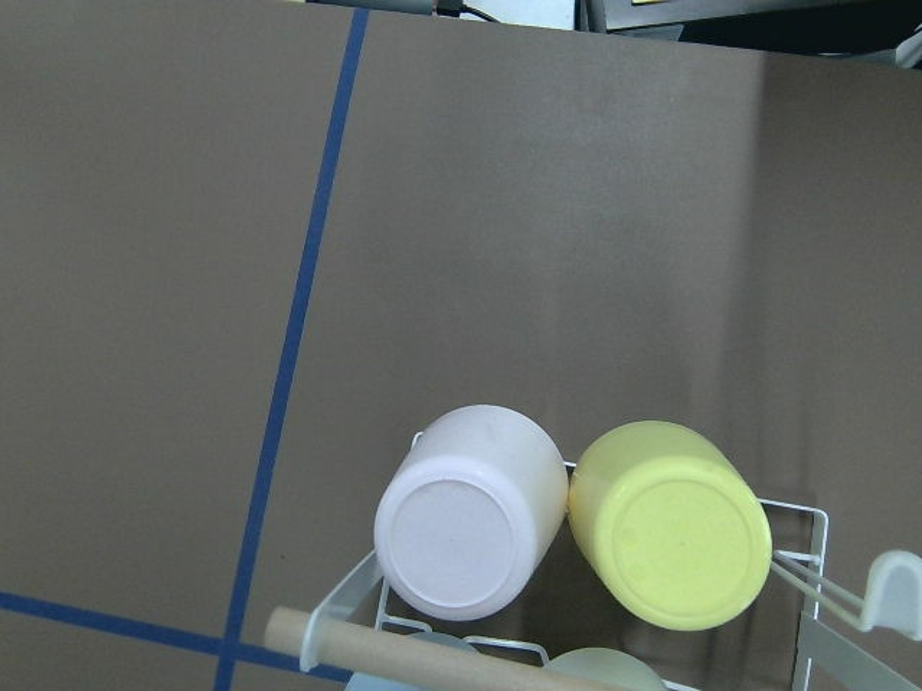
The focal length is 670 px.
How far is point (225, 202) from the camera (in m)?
0.417
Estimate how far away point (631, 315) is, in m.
0.389
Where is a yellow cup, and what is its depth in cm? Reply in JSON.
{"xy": [667, 521], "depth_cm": 22.1}
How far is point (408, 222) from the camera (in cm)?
40.6
